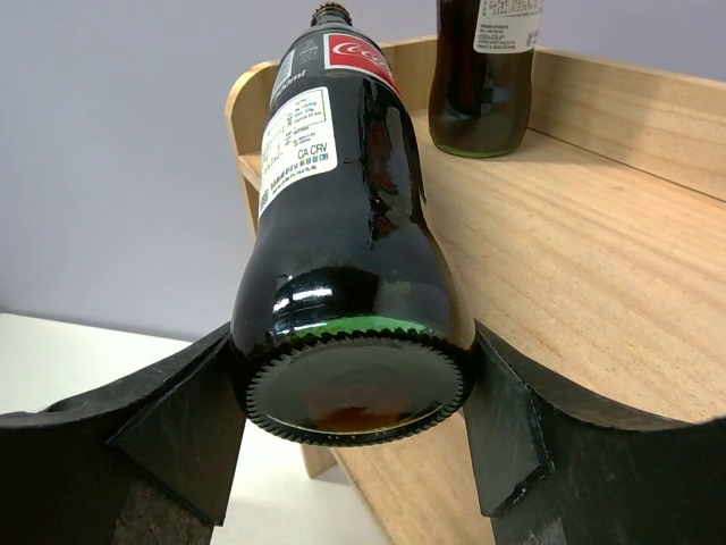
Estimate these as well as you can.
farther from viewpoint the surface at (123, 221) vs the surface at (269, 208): surface at (123, 221)
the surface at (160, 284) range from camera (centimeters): 68.2
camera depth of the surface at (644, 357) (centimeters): 14.6
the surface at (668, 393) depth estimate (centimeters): 13.5
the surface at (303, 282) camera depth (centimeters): 10.0
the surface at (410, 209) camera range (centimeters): 12.6
